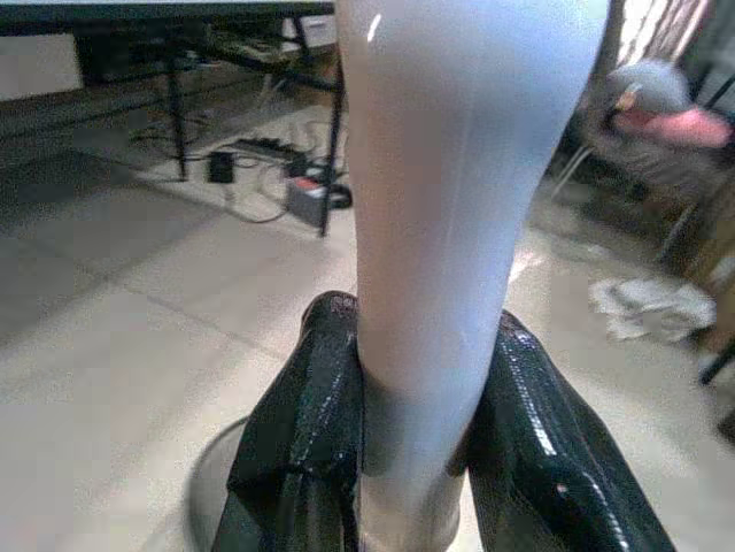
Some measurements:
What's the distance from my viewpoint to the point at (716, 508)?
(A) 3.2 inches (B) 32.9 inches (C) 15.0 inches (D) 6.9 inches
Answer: B
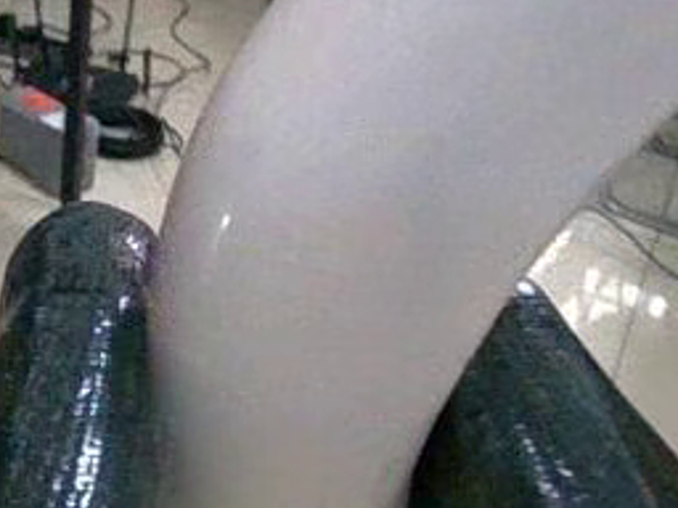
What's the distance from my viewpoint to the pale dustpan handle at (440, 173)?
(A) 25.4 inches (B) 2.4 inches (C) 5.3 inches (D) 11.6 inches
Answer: B
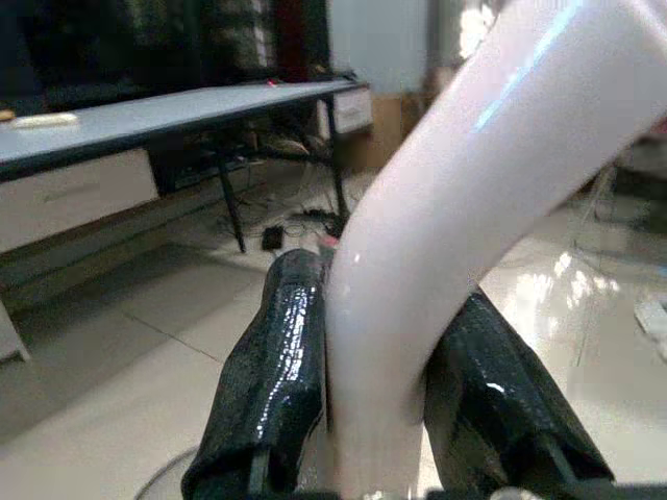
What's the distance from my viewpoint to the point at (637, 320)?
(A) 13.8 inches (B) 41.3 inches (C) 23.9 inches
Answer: B
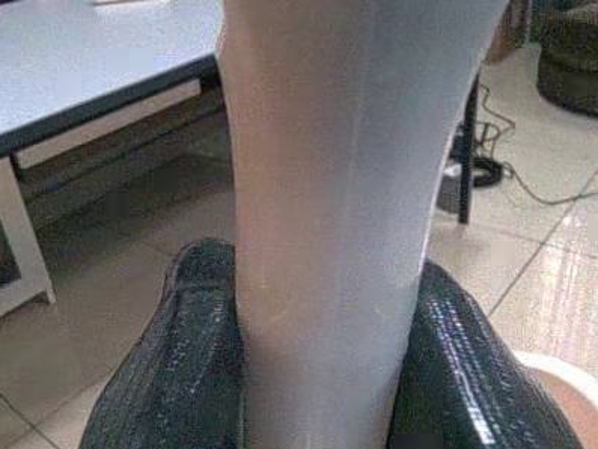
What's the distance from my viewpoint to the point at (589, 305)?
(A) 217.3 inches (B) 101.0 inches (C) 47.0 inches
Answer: C
